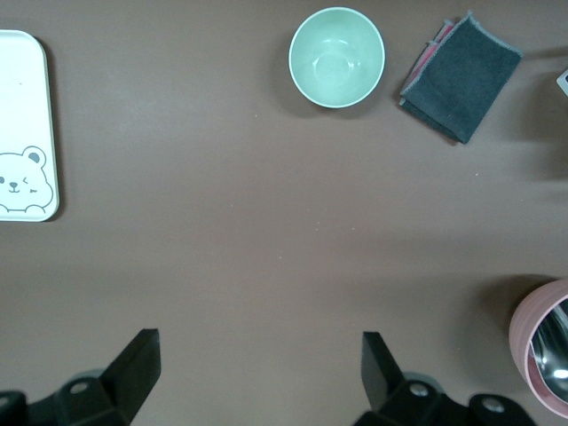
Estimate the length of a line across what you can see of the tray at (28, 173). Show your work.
Actual size ~ 26.4 cm
Edge pixels: (29, 35), (29, 220)
Size in pixels = 220 - 35 = 185 px
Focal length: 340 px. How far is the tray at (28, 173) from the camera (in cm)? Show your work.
Distance from the camera = focal length * actual size / size in pixels = 340 * 26.4 / 185 = 48.5 cm
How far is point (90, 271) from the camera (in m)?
0.534
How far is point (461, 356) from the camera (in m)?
0.547
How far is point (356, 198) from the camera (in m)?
0.509
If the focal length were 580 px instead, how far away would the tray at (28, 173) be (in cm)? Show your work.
Distance from the camera = focal length * actual size / size in pixels = 580 * 26.4 / 185 = 82.8 cm
